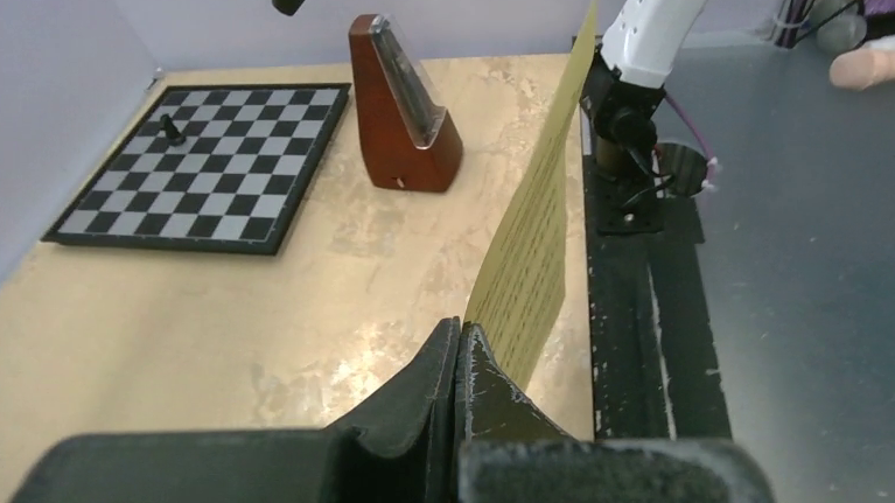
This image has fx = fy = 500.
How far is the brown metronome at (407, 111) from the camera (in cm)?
57.1
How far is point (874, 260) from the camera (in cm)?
49.5
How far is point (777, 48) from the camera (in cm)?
71.8
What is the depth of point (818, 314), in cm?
46.9
